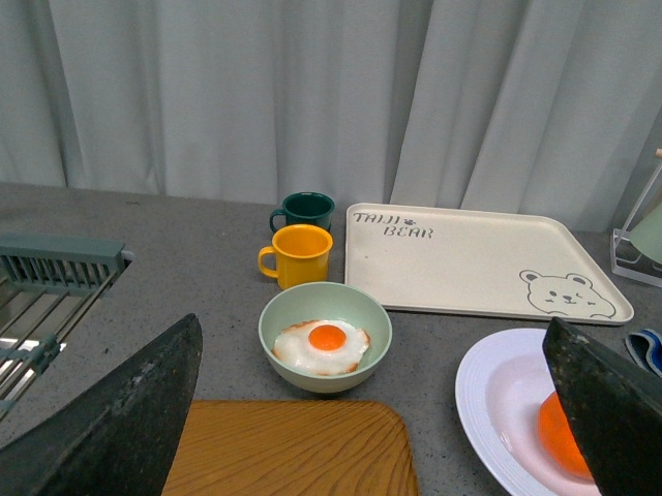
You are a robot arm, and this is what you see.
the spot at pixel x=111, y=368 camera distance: 43 centimetres
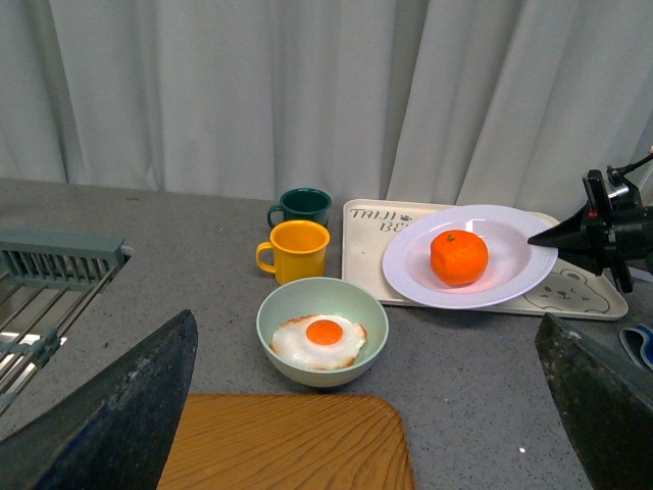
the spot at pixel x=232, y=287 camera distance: 55 centimetres
